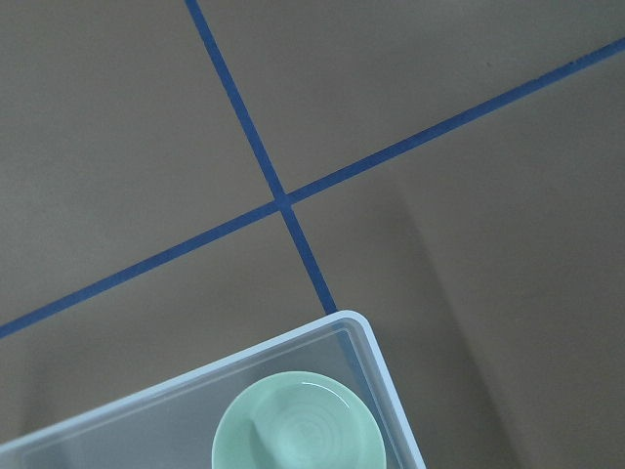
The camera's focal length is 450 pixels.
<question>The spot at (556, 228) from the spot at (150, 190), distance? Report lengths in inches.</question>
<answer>13.1 in</answer>
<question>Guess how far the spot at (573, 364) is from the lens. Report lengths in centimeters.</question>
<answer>34.5 cm</answer>
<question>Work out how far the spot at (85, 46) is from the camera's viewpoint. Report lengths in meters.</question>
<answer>0.408 m</answer>
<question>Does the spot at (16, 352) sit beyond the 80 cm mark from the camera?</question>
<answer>No</answer>
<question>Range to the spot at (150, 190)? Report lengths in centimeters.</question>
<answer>38.7 cm</answer>
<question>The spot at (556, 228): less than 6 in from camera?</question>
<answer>No</answer>
